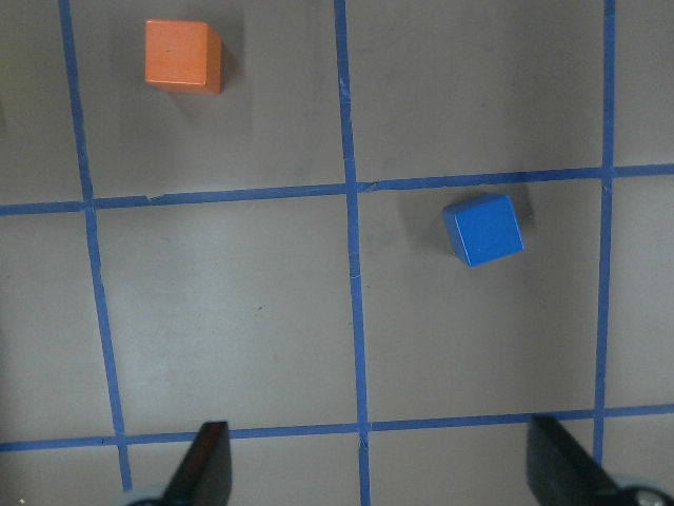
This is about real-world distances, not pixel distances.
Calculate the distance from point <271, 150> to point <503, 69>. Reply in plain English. roughly 0.223 m
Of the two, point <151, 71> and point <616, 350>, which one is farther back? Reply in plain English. It would be point <616, 350>.
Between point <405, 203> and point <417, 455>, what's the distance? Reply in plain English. About 0.258 m apart.
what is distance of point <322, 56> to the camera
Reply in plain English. Roughly 0.436 m from the viewpoint.
